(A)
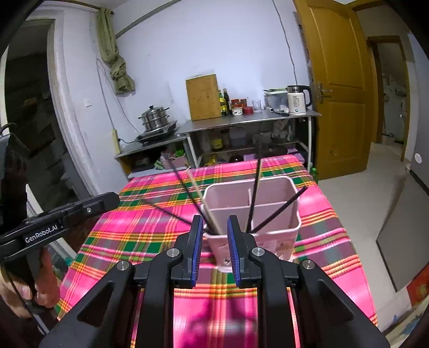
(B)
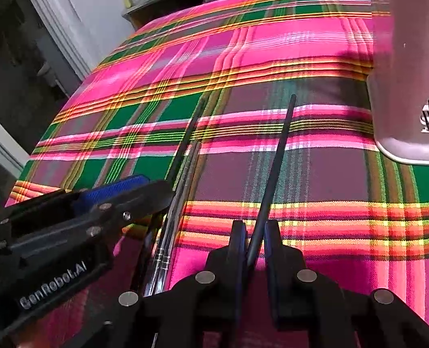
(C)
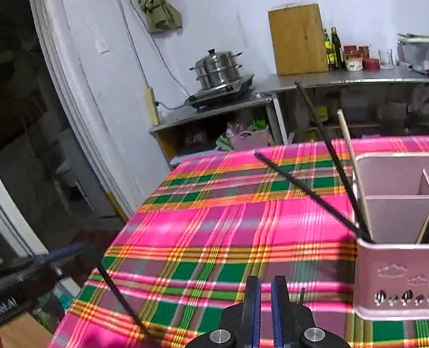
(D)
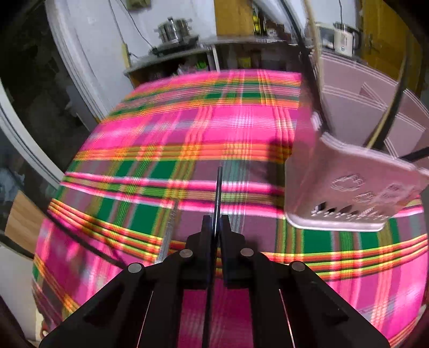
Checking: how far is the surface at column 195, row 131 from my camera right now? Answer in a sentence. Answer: I'd say 259 mm.
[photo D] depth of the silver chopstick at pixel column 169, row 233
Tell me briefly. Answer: Depth: 171 mm.
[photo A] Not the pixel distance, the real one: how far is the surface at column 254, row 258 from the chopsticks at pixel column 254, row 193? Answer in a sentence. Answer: I'd say 165 mm.
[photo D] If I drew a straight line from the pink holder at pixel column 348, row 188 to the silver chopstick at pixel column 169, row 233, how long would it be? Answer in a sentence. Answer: The distance is about 175 mm.
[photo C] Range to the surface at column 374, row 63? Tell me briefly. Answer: Around 1169 mm.
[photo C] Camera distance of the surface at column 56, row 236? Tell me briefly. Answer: Roughly 2449 mm from the viewpoint.
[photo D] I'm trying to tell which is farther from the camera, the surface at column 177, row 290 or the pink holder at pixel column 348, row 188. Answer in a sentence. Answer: The pink holder at pixel column 348, row 188 is further away.
